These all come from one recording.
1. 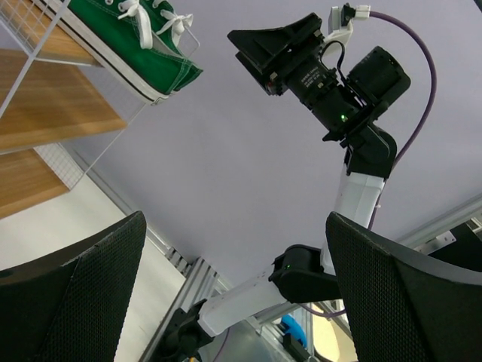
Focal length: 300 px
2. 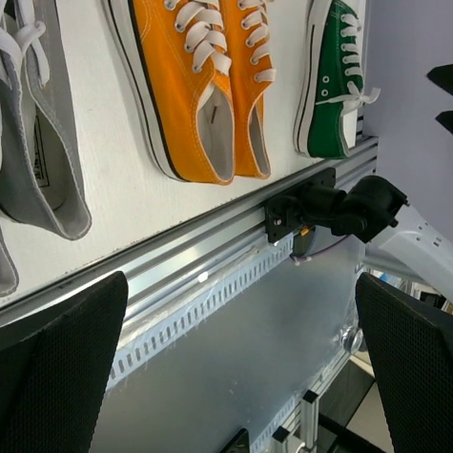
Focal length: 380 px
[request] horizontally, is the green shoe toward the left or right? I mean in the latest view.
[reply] right
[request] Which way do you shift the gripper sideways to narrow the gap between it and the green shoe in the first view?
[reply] left
